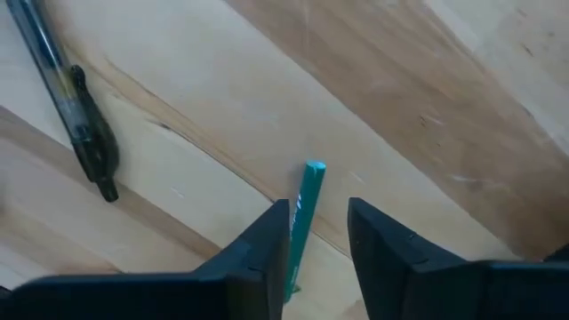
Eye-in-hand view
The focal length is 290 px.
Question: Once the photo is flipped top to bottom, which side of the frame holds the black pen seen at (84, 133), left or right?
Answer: left

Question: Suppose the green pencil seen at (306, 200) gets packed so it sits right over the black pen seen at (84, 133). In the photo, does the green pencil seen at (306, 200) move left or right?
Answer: left

